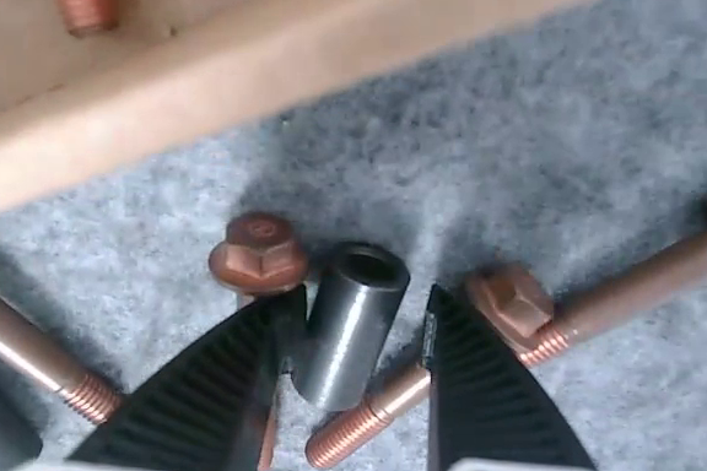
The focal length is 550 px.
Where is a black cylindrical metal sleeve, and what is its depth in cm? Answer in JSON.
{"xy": [363, 286], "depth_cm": 10.9}
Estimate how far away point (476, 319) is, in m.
0.114
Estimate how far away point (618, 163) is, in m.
0.116
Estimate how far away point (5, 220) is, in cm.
12.3
